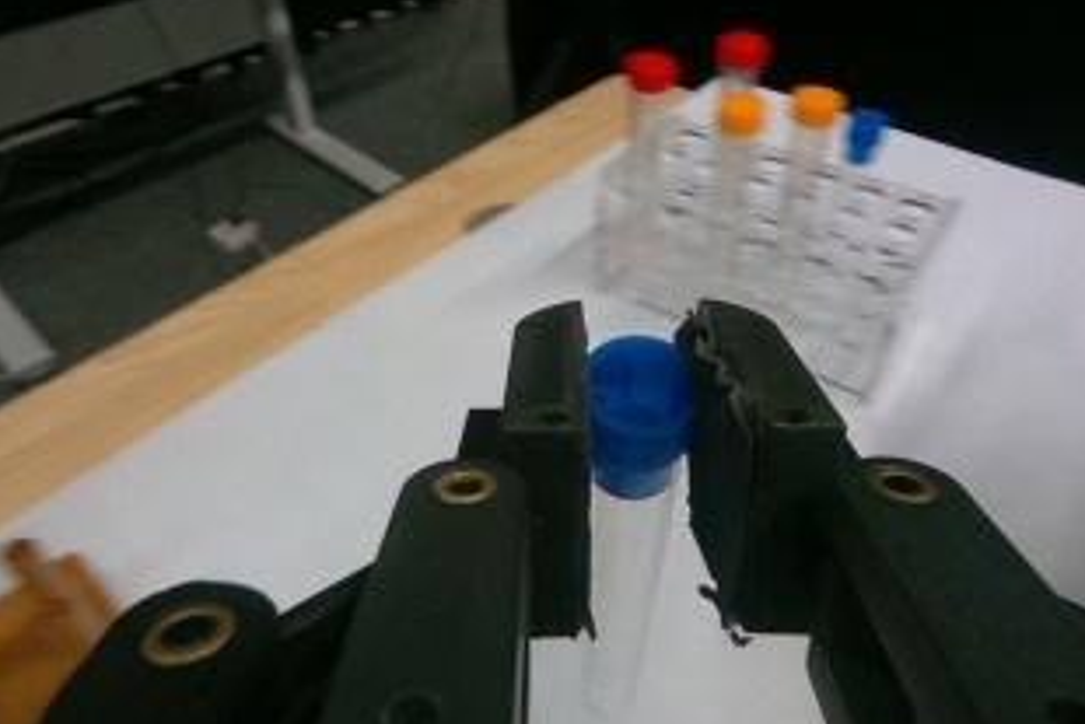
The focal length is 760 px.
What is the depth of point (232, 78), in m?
2.091
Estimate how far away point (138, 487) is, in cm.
32.6
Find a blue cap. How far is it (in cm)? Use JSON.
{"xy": [635, 372], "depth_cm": 9.7}
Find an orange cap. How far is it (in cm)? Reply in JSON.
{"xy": [817, 106], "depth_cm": 32.4}
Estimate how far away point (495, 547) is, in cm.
6.3
